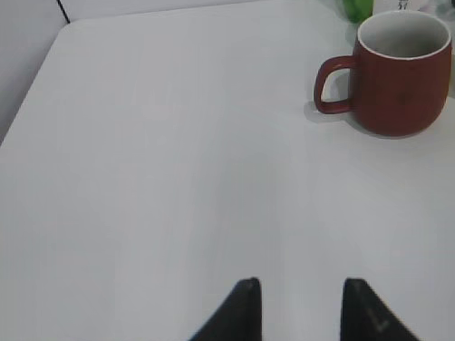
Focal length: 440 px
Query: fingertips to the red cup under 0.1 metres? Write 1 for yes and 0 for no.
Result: 0
